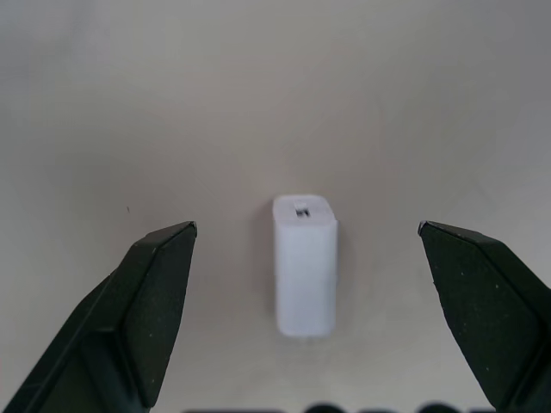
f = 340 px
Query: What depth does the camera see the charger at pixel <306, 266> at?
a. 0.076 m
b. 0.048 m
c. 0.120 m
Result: c
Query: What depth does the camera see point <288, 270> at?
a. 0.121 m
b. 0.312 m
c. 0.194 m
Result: a
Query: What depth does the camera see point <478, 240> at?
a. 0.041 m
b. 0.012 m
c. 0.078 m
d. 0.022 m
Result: c
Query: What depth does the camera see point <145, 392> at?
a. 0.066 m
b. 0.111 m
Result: a
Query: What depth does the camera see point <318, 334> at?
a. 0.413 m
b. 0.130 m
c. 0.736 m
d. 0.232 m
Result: b
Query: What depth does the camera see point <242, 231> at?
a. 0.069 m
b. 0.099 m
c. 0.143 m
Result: c
